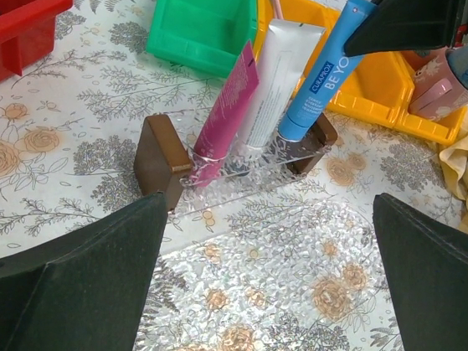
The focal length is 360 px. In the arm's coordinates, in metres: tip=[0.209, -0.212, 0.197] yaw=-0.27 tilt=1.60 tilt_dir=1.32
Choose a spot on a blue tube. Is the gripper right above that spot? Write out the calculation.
Blue tube: at (335, 65)
Where the gripper would land: (174, 328)
Offset right in the picture: about 0.072 m
Offset up in the picture: about 0.182 m
Picture right, in the arm's axes = (cos(yaw), sin(yaw)) = (cos(-0.27), sin(-0.27)) = (0.964, -0.267)
Picture up, in the arm's axes = (-sin(yaw), cos(yaw)) = (0.267, 0.964)
Move = offset right * picture right + offset up * picture up = 0.072 * (0.964, -0.267) + 0.182 * (0.267, 0.964) = (0.118, 0.156) m
Goal = tip + move = (0.209, -0.212) + (0.118, 0.156) = (0.327, -0.056) m
Length of the move = sqrt(0.118^2 + 0.156^2) = 0.196 m
Lined up (within 0.02 m)? 0.196 >= 0.02, so no
